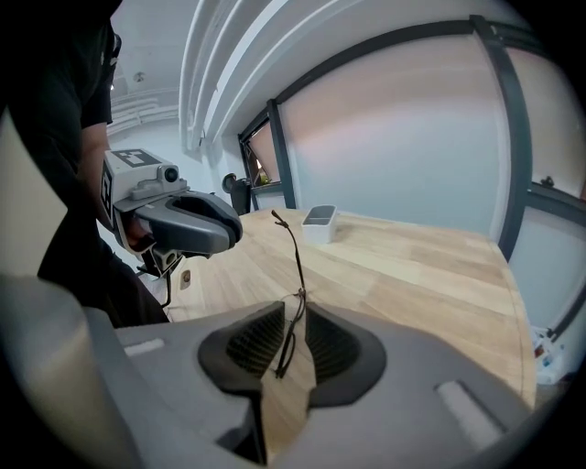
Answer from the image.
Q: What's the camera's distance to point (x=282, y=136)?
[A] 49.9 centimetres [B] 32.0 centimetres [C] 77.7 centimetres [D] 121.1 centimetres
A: [D] 121.1 centimetres
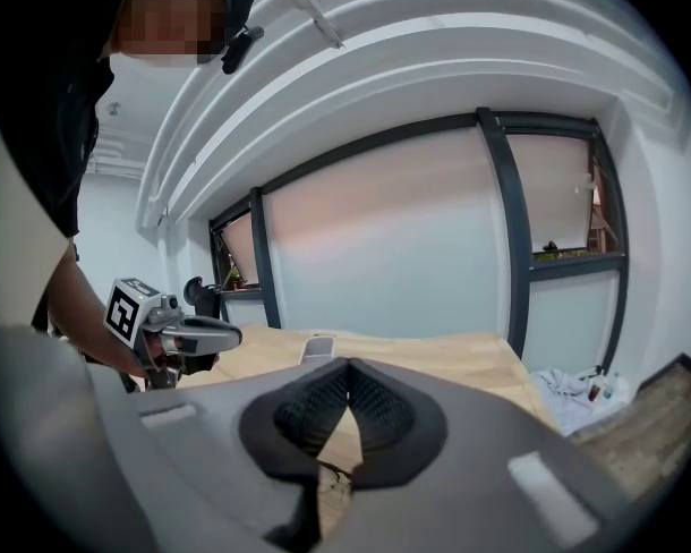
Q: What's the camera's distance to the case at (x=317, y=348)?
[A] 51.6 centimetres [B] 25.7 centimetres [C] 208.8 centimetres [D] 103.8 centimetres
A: [A] 51.6 centimetres
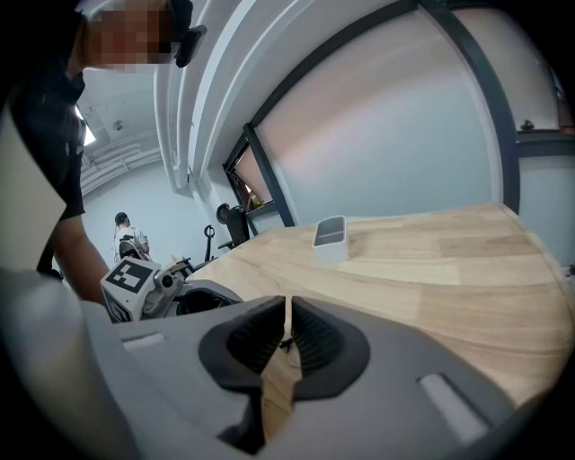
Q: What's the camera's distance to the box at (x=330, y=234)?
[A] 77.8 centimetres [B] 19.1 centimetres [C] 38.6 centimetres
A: [C] 38.6 centimetres
